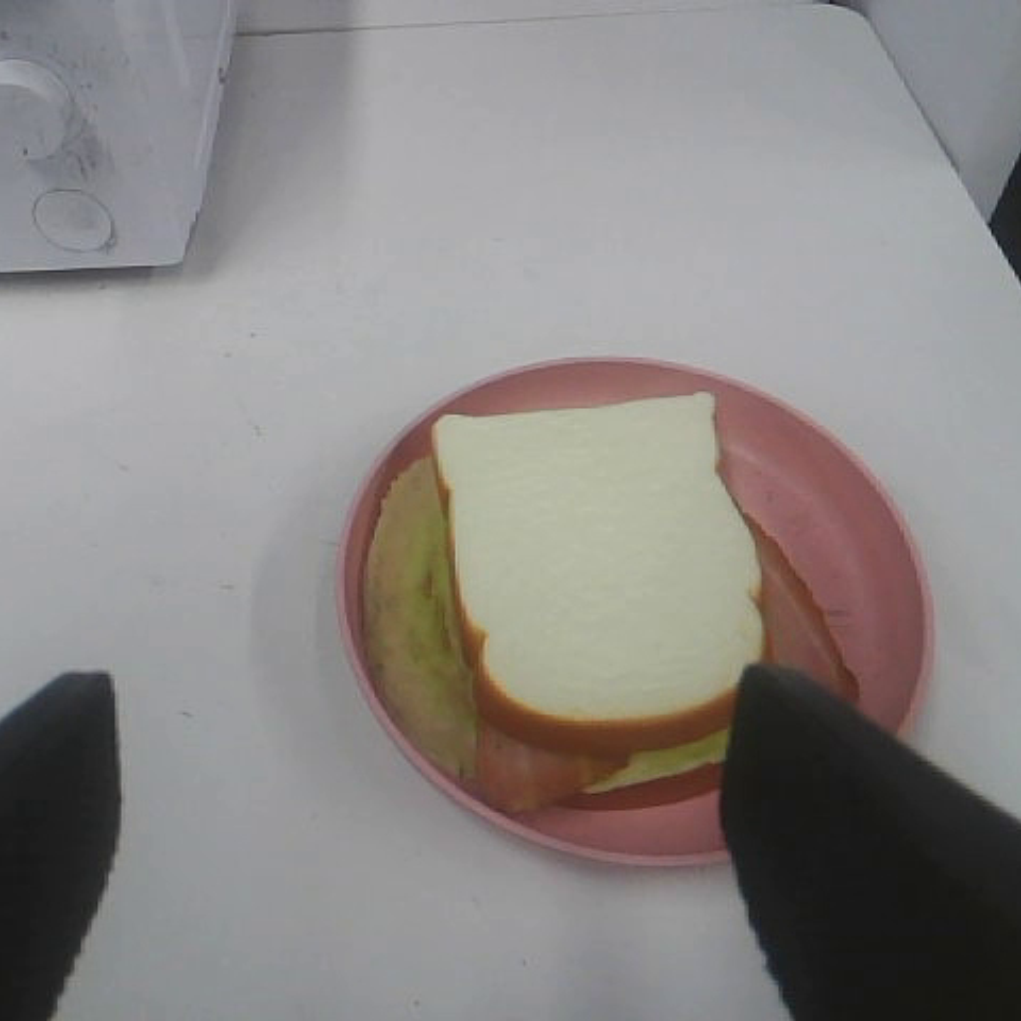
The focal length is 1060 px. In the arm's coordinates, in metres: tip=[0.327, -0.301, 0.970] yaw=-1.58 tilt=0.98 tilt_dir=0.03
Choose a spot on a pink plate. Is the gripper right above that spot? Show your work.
Pink plate: pixel (792, 477)
Spot straight below the gripper: below the picture
Error right in the picture ≈ 0.142 m
Error up in the picture ≈ 0.198 m
Picture right, in the arm's axes = (cos(yaw), sin(yaw)) = (cos(-1.58), sin(-1.58)) = (-0.009, -1.000)
Picture up, in the arm's axes = (-sin(yaw), cos(yaw)) = (1.000, -0.009)
Move = error right × picture right + error up × picture up = 0.142 × (-0.009, -1.000) + 0.198 × (1.000, -0.009) = (0.197, -0.144) m
Goal = tip + move = (0.327, -0.301) + (0.197, -0.144) = (0.524, -0.445) m
Distance to move = √(0.197² + (-0.144)²) = 0.244 m
Lined up (within 0.02 m)? 0.244 ≥ 0.02, so no
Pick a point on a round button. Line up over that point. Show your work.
Round button: pixel (73, 222)
Spot straight below the gripper: below the picture
Error right in the picture ≈ -0.167 m
Error up in the picture ≈ 0.338 m
Picture right, in the arm's axes = (cos(yaw), sin(yaw)) = (cos(-1.58), sin(-1.58)) = (-0.009, -1.000)
Picture up, in the arm's axes = (-sin(yaw), cos(yaw)) = (1.000, -0.009)
Move = error right × picture right + error up × picture up = -0.167 × (-0.009, -1.000) + 0.338 × (1.000, -0.009) = (0.340, 0.164) m
Goal = tip + move = (0.327, -0.301) + (0.340, 0.164) = (0.667, -0.137) m
Distance to move = √(0.340² + 0.164²) = 0.377 m
Lined up before moving (within 0.02 m)? 0.377 ≥ 0.02, so no
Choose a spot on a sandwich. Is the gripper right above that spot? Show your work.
Sandwich: pixel (575, 594)
Spot straight below the gripper: below the picture
Error right in the picture ≈ 0.046 m
Error up in the picture ≈ 0.124 m
Picture right, in the arm's axes = (cos(yaw), sin(yaw)) = (cos(-1.58), sin(-1.58)) = (-0.009, -1.000)
Picture up, in the arm's axes = (-sin(yaw), cos(yaw)) = (1.000, -0.009)
Move = error right × picture right + error up × picture up = 0.046 × (-0.009, -1.000) + 0.124 × (1.000, -0.009) = (0.124, -0.047) m
Goal = tip + move = (0.327, -0.301) + (0.124, -0.047) = (0.451, -0.348) m
Distance to move = √(0.124² + (-0.047)²) = 0.133 m
Lined up (within 0.02 m)? 0.133 ≥ 0.02, so no
